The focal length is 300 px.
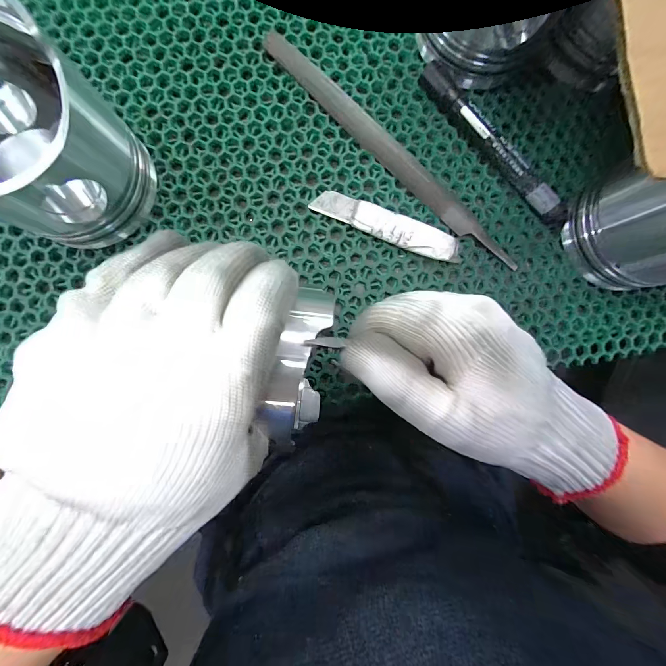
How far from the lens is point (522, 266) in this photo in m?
0.230

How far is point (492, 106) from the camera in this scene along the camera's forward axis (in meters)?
0.229

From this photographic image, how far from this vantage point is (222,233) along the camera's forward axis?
0.219 m

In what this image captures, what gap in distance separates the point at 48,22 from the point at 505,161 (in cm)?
33.5

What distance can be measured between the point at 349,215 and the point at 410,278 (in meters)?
0.064

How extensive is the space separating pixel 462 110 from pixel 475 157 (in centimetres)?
3.3

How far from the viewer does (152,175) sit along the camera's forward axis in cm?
21.1

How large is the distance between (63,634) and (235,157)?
0.838 ft

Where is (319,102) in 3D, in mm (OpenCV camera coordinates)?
(-10, -169, 221)

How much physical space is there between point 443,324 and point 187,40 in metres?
0.273

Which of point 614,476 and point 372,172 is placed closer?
point 614,476

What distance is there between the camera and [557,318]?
0.755 ft

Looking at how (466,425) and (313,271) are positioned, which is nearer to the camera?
(466,425)

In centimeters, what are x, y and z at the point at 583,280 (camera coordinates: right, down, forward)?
(19.1, -4.0, 23.1)

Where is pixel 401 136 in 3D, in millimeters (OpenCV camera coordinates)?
(51, -147, 226)

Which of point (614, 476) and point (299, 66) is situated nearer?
point (614, 476)

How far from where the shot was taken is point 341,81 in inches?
8.81

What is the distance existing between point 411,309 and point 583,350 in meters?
0.187

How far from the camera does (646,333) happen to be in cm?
23.3

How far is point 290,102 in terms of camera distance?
0.727 feet

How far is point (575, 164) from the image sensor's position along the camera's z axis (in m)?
0.232
